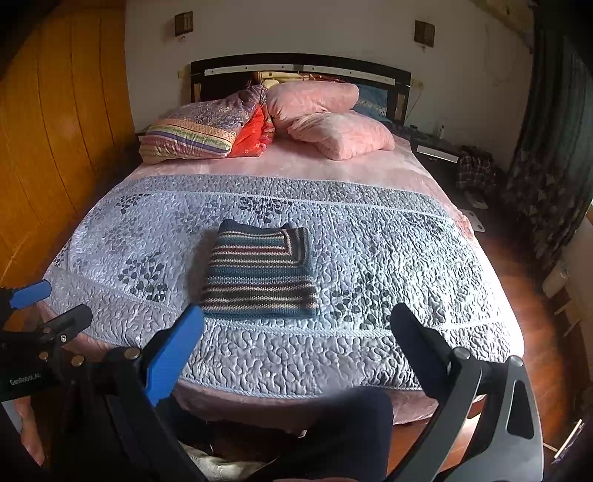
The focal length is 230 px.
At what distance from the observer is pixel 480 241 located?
1.42 meters

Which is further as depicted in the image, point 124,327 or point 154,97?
point 154,97

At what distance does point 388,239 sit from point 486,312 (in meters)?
0.40

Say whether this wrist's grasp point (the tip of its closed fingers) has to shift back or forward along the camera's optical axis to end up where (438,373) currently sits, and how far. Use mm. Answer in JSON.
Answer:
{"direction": "back", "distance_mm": 64}

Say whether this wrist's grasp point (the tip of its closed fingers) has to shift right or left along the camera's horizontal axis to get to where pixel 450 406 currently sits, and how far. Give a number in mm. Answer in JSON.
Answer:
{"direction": "right", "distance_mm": 46}

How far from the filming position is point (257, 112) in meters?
1.04

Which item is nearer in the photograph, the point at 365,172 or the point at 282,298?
the point at 282,298

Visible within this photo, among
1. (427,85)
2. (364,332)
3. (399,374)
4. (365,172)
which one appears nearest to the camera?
(399,374)

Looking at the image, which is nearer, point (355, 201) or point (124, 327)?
point (124, 327)

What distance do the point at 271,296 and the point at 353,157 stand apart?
91.2cm

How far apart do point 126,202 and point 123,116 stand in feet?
5.89

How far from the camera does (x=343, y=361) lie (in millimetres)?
401

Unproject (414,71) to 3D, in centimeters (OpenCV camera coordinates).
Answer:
(102.2, -150.2, 135.6)

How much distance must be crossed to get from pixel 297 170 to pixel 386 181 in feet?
1.34

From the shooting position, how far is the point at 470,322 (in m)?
0.46

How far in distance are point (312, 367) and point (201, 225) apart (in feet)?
1.72

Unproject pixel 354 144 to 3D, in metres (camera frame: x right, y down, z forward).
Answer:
(0.278, -0.482, 1.019)

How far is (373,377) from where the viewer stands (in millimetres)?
372

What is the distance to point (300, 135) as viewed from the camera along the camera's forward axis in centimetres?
111.5

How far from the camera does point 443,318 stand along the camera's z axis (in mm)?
469

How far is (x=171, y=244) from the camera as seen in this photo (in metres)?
0.60

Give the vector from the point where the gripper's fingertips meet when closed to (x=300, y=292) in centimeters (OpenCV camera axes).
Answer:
(0.4, 6.6, 33.7)

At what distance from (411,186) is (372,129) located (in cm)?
39.6

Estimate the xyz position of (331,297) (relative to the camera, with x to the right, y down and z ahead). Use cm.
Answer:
(8.0, 12.8, 52.2)

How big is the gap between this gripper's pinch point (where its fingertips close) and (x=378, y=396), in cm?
34.9

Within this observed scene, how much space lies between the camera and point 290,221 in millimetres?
709

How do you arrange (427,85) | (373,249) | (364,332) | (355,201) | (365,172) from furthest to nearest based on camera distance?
(427,85)
(365,172)
(355,201)
(373,249)
(364,332)
